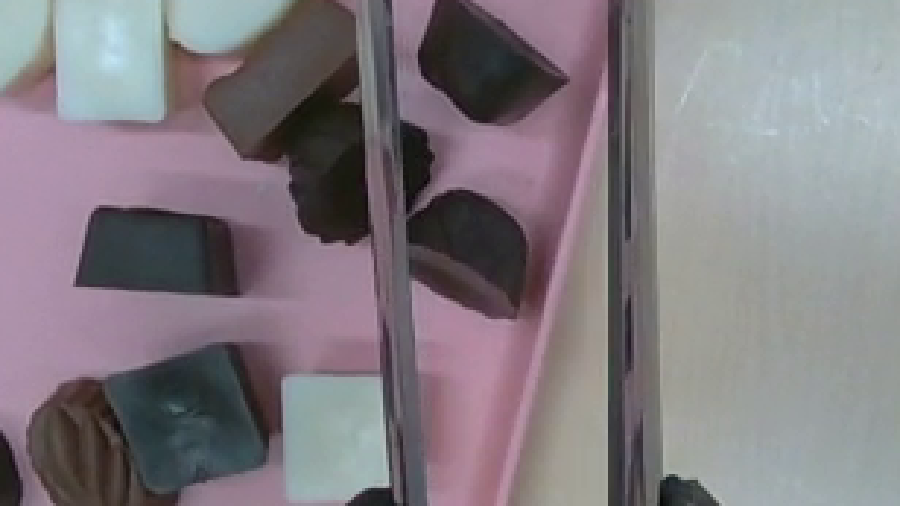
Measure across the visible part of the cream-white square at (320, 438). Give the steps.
Real size ~ 2.1 cm
Edge pixels: (281, 438), (384, 438)
Size in the image = 384 - 281 = 103 px
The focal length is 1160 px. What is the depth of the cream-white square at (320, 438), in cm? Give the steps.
Depth = focal length * real size / size in the image = 1160 * 2.1 / 103 = 23.7 cm
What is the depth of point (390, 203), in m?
0.236
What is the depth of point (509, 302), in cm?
22.8
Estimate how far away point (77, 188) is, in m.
0.242
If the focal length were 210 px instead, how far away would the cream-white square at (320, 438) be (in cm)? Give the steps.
Depth = focal length * real size / size in the image = 210 * 2.1 / 103 = 4.3 cm
